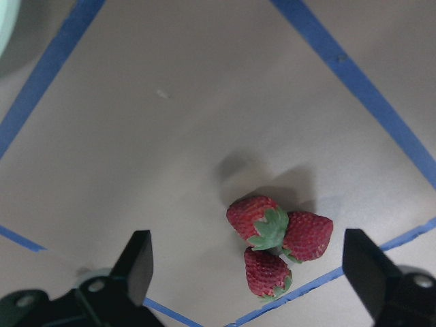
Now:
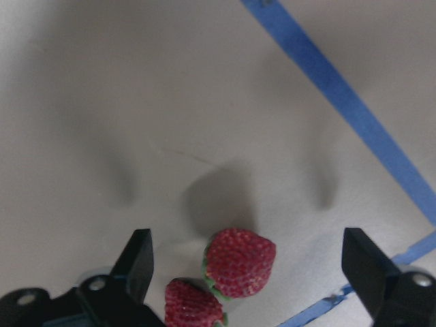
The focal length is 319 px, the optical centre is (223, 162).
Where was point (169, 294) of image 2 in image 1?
[249, 258]
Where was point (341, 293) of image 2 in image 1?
hidden
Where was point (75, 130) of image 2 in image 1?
[183, 149]
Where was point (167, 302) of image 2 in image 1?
[247, 264]
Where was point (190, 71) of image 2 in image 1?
[276, 105]
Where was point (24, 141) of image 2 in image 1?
[143, 158]
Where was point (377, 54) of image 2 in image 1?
[421, 88]
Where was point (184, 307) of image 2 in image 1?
[263, 267]
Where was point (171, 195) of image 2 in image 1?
[253, 190]
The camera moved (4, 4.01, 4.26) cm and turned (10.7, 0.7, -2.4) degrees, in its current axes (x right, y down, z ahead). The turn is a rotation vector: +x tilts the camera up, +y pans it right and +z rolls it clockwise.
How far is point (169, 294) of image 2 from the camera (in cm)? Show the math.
In image 1: (249, 258)
Lens distortion: small
Corrected for the turn = (249, 258) rotated by (-10.7, -0.7, 2.4) degrees = (241, 329)
Disparity in x = 241 - 169 = 72 px
Pixels from centre = 241 - 223 = 18 px
Depth = (focal length * move right - pixels from centre * move ahead) / disparity = (319 * 4 - 18 * 4.26) / 72 = (1276 - 76.68) / 72 = 1199.32 / 72 = 16.7 cm
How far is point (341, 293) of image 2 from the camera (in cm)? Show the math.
In image 1: hidden, so can't triangulate
Depth ~ 17.7 cm
